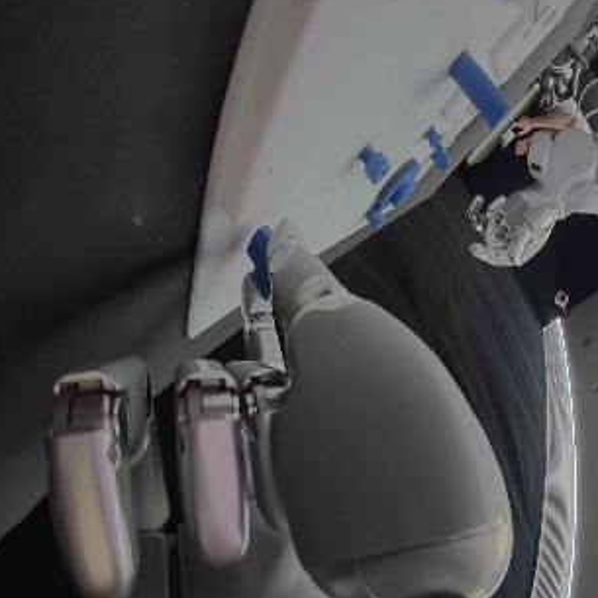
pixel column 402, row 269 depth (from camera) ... 103.3 cm
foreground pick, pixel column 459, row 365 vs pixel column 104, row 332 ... Pixel column 104, row 332
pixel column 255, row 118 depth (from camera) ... 7.5 cm
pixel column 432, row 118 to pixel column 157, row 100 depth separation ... 14.1 cm
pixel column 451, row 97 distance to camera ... 19.0 cm
